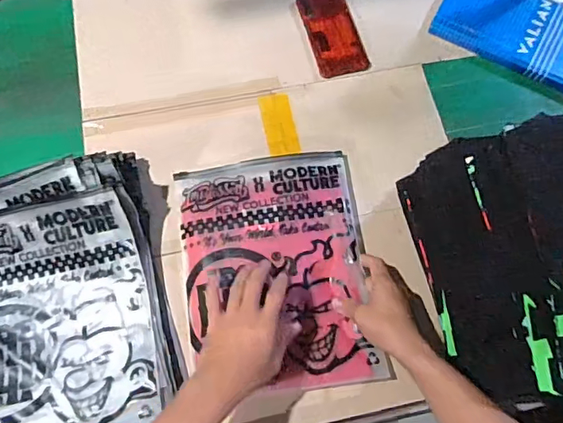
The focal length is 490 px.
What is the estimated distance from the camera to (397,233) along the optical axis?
2.265 feet

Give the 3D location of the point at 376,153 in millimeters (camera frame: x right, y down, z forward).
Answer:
(146, -90, 757)

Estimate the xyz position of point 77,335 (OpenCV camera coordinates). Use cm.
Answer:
(-25.8, 15.6, 62.1)

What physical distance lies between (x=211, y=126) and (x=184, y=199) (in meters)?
0.15

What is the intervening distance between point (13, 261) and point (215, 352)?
31.4cm

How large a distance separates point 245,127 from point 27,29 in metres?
0.40

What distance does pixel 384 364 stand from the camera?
0.61 m

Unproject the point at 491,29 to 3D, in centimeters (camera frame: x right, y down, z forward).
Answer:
(34.3, -29.8, 80.2)

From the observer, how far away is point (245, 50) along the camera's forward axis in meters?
0.82

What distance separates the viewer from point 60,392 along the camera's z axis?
0.59 meters

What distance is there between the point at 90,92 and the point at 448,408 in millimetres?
668

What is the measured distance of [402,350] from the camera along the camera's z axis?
1.800ft

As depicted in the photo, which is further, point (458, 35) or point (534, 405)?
point (458, 35)

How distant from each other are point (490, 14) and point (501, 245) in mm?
480

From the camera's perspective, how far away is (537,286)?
48.4cm

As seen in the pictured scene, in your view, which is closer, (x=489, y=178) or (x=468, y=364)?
(x=489, y=178)

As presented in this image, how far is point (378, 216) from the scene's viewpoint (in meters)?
0.70

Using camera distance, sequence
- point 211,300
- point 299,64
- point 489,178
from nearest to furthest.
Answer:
point 489,178, point 211,300, point 299,64

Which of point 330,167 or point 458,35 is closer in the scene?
point 330,167

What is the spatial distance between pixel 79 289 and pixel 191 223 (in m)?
0.17

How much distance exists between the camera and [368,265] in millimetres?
633

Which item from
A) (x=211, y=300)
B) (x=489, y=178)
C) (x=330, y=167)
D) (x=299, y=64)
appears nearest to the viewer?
(x=489, y=178)

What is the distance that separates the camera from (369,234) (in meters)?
0.69
